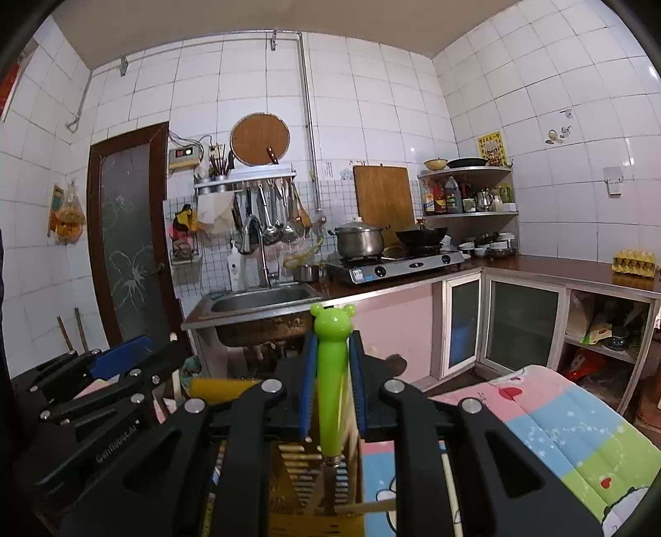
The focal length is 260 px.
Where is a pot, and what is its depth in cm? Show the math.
Location: (359, 239)
Edge pixels: (358, 219), (361, 256)
Span in pixels = sqrt((361 - 358)^2 + (256 - 219)^2) = 37 px
Physical span ≈ 18.7 cm
Depth = focal length * physical span / span in pixels = 260 * 18.7 / 37 = 131.4 cm
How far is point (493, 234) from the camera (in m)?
1.600
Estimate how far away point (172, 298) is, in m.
1.304
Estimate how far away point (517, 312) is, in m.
1.067
